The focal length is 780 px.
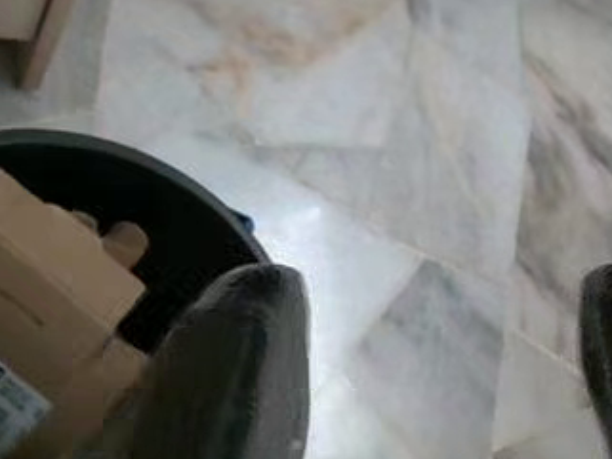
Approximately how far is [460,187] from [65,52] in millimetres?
491

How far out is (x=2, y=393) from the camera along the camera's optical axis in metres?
0.49

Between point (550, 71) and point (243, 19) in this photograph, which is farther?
point (550, 71)

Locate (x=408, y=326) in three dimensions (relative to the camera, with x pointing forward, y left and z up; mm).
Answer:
(887, -120, -113)

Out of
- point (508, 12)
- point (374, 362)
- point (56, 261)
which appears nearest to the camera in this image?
point (56, 261)

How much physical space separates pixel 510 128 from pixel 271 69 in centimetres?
36.6

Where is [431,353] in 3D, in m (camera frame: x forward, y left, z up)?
(0.891, -0.147, -0.145)

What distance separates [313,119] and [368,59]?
0.13 metres

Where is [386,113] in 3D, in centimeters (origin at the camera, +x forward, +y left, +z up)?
(95.7, -10.0, 14.4)

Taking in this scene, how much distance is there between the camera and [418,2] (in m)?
1.03

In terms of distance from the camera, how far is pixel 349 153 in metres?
0.91

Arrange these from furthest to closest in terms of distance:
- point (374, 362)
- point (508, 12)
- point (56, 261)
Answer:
point (508, 12) → point (374, 362) → point (56, 261)

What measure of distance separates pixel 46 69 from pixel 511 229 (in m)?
0.59

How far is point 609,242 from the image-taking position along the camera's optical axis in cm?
109.9

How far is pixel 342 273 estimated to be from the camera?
86.6 centimetres

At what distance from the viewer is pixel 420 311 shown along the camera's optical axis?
90.1 centimetres

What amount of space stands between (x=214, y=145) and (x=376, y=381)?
309 mm

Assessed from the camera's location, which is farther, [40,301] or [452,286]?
[452,286]

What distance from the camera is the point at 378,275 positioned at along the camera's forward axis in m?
0.89

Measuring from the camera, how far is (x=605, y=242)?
1094 mm

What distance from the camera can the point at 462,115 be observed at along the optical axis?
40.11 inches

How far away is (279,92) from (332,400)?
0.35 metres
